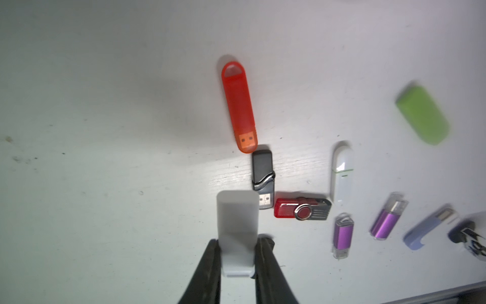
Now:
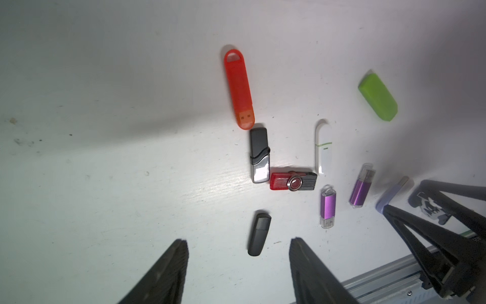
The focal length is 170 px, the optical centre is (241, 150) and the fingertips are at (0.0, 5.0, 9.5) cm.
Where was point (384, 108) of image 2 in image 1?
[429, 129]
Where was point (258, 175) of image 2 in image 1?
[260, 201]
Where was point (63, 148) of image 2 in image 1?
[57, 166]
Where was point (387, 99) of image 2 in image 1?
[435, 118]
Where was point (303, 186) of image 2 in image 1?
[313, 216]
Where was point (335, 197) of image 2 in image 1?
[352, 227]
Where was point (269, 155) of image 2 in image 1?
[274, 181]
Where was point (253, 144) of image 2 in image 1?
[255, 169]
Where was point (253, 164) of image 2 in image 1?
[255, 189]
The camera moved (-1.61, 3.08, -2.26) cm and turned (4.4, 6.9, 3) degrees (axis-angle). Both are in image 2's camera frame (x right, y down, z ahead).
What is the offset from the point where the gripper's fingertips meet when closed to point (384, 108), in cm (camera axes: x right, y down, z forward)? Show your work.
Match in image 1: (429, 129)
Lens distortion: small
Corrected for the turn = (429, 129) rotated by (-4.4, -6.9, -3) degrees = (387, 136)
Shift in y = 136 − 108 = 28 px
Pixels from centre = 136 − 150 = -14 px
Depth = (focal length × move down − pixels from centre × move ahead) / shift = (170 × 3.08 − (-14) × (-2.26)) / 28 = (523.6 − 31.64) / 28 = 491.96 / 28 = 17.6 cm
Right of the camera ≈ 14.8 cm
Down from the camera ≈ -4.0 cm
Offset = (right, down, depth) − fingertips = (14.8, -4.0, 17.6) − (0.0, 5.0, 9.5) = (14.8, -9.0, 8.1) cm
Would the fingertips close on that exact spot? no
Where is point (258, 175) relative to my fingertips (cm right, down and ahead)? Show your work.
Match in image 1: (260, 201)
Lens distortion: small
Corrected for the turn = (260, 201) rotated by (-4.4, -6.9, -3) degrees = (243, 215)
Shift in y = 215 − 175 = 40 px
Pixels from centre = 215 − 150 = 65 px
Depth = (focal length × move down − pixels from centre × move ahead) / shift = (170 × 3.08 − 65 × (-2.26)) / 40 = (523.6 − (-146.9)) / 40 = 670.5 / 40 = 16.8 cm
Right of the camera = (x − centre x) × depth / focal length = (258 − 241) × 16.8 / 170 = 1.7 cm
Down from the camera = (y − centre y) × depth / focal length = (175 − 150) × 16.8 / 170 = 2.5 cm
Offset = (right, down, depth) − fingertips = (1.7, 2.5, 16.8) − (0.0, 5.0, 9.5) = (1.7, -2.5, 7.3) cm
Would the fingertips close on that exact spot? no
